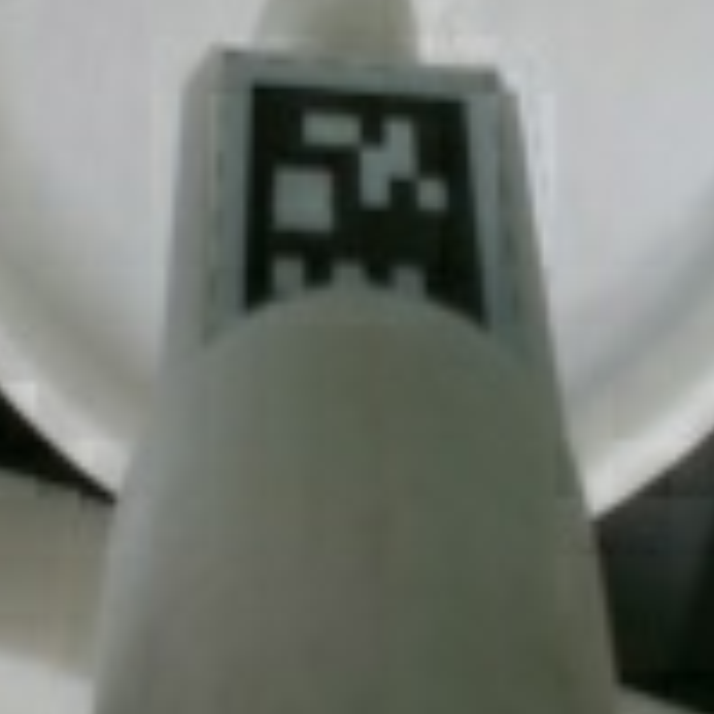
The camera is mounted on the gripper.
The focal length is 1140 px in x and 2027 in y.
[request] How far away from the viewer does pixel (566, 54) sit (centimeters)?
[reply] 20.4 cm.
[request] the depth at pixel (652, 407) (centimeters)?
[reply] It's roughly 22.5 cm from the lens.
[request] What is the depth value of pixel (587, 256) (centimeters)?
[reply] 21.8 cm or so.
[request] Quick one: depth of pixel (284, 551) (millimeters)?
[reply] The depth is 79 mm.
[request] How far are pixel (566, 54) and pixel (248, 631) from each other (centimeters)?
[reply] roughly 14.1 cm
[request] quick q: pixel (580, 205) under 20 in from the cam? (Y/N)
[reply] Y
